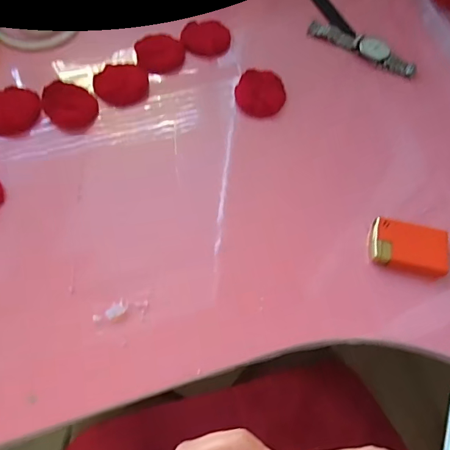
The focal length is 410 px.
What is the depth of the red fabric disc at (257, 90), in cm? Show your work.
Edge pixels: (234, 93), (286, 93)
True size ≈ 4.9 cm
Size in the image = 286 - 234 = 52 px
Depth = focal length * true size / size in the image = 410 * 4.9 / 52 = 38.6 cm
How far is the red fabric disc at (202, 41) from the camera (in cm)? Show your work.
Edge pixels: (180, 38), (231, 38)
True size ≈ 5.2 cm
Size in the image = 231 - 180 = 51 px
Depth = focal length * true size / size in the image = 410 * 5.2 / 51 = 41.8 cm
